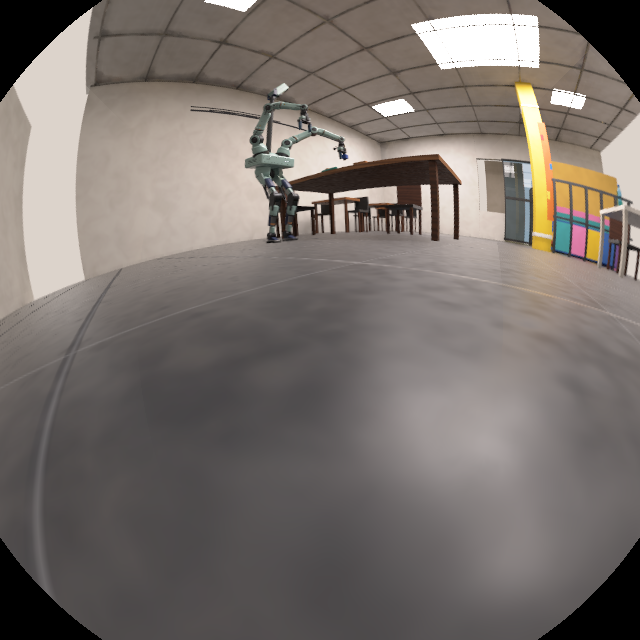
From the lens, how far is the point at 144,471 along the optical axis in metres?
0.07

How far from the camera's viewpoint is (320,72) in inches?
110.13

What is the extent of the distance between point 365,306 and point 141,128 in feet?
15.97

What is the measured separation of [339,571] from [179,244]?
444.1 cm

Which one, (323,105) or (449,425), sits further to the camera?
(323,105)

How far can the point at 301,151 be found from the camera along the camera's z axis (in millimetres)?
4736

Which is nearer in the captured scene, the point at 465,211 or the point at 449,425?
the point at 449,425

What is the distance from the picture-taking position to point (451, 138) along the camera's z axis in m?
5.19

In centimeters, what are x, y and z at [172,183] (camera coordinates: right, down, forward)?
(-256.1, -237.0, 299.3)

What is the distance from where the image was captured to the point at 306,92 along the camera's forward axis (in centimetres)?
359.0

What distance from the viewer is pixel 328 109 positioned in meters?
4.51

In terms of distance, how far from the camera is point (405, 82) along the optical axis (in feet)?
9.57

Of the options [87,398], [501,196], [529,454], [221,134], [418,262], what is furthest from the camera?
[501,196]

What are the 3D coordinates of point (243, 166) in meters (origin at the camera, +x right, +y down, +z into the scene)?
(-1.559, -3.127, 3.862)

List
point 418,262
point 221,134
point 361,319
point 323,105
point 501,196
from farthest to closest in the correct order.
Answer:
point 501,196, point 323,105, point 221,134, point 418,262, point 361,319

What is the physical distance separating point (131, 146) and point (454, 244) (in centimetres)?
477.1

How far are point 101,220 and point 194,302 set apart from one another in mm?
4091

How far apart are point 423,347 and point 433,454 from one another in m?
0.10

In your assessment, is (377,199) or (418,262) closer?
(418,262)

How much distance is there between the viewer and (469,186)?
5552 mm

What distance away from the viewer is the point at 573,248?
217.2cm

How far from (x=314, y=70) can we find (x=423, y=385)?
18.510ft

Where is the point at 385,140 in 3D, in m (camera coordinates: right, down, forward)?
(2.464, -6.753, 6.716)
